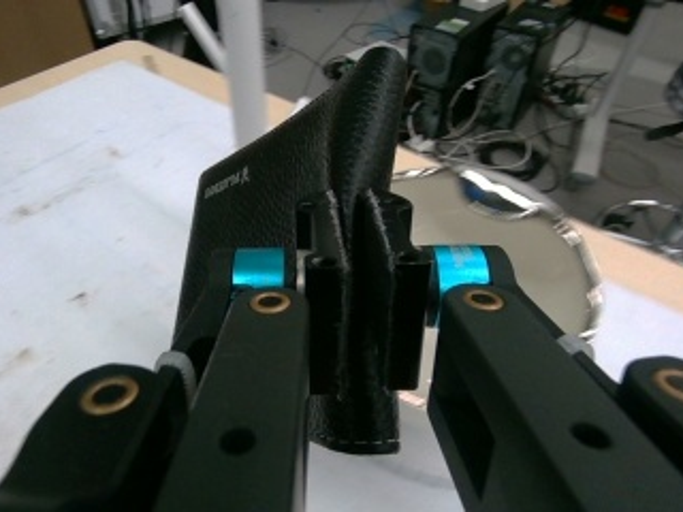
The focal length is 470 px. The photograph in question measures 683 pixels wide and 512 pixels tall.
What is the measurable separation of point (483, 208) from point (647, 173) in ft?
5.243

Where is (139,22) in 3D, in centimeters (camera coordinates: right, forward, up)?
(-55.5, 123.4, 64.3)

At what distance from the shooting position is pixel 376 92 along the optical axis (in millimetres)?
128

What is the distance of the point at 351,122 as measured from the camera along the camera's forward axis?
126mm

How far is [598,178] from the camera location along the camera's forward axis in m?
1.498

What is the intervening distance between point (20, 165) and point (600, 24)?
8.699 ft

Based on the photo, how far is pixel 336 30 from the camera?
225.2 centimetres

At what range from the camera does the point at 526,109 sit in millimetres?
1705

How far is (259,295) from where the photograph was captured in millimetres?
78

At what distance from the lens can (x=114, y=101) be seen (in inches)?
19.56

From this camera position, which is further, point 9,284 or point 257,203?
point 9,284

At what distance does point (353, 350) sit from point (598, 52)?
2.408 metres

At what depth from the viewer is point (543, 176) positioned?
150.2 centimetres

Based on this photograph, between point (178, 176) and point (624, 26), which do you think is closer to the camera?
point (178, 176)

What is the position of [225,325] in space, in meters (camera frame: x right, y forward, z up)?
(-0.018, 0.069, -0.010)

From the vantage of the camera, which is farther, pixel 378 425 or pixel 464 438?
pixel 378 425

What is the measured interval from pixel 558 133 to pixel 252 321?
1.828 meters

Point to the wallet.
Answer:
[308,193]
